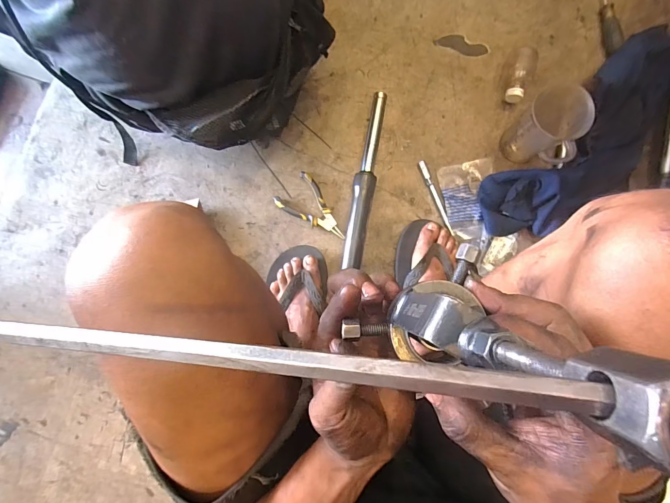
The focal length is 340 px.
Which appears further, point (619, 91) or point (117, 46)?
point (619, 91)

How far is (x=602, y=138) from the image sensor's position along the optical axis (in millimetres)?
638

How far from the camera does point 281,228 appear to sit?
65.8 centimetres

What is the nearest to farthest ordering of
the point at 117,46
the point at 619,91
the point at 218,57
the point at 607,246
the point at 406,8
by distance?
the point at 607,246, the point at 117,46, the point at 218,57, the point at 619,91, the point at 406,8

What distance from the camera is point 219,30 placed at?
406 mm

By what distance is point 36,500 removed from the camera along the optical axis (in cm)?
64.4

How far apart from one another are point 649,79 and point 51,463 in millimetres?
1332

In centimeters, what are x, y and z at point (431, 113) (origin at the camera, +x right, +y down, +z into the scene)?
(19.0, -27.1, 67.7)

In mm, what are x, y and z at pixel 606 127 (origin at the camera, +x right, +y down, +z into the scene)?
(502, -228, 637)

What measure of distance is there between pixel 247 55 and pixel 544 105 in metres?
0.517

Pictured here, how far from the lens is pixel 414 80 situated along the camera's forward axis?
68.6 cm

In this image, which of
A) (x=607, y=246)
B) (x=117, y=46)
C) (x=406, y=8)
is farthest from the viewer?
(x=406, y=8)

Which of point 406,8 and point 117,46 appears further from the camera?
point 406,8

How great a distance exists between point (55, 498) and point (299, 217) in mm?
696

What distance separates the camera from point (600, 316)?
0.192 m

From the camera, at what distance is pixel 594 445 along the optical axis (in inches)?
6.02

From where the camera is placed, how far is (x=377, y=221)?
0.655 m

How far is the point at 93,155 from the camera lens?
663mm

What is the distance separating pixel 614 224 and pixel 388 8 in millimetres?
700

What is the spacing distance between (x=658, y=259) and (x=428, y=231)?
0.447 metres

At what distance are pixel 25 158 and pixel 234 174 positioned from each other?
40.2cm

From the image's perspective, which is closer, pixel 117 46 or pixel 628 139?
pixel 117 46

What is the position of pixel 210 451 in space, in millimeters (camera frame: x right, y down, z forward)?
(-90, 143, 247)
